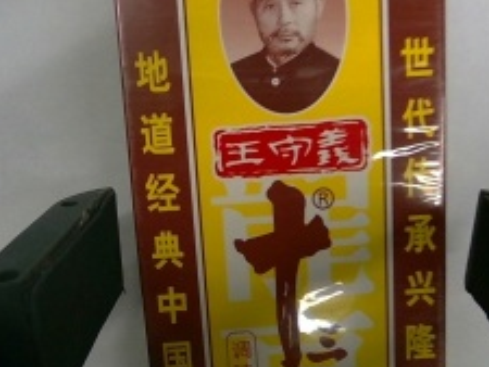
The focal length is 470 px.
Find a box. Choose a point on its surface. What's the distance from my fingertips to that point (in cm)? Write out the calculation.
Where the fingertips would meet: at (290, 220), depth ≈ 11.4 cm
Box: at (283, 20), depth ≈ 8.4 cm
Forward = object depth − fingertip depth = 8.4 − 11.4 = -3.0 cm
Right of the fingertips ≈ -0.4 cm
Down from the fingertips ≈ -3.8 cm
Total distance = √(forward² + right² + down²) = √((-3.0)² + (-0.4)² + (-3.8)²) = 4.9 cm
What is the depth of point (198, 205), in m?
0.088
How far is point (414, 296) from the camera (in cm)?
9.1
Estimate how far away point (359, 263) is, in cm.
9.1
